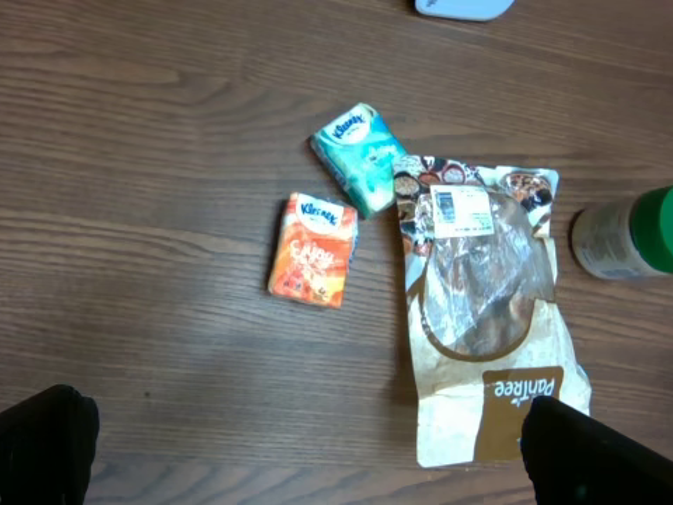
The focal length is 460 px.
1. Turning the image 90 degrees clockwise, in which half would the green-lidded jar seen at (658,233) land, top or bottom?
bottom
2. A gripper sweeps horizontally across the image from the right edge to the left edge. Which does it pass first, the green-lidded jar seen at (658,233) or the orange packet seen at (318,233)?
the green-lidded jar
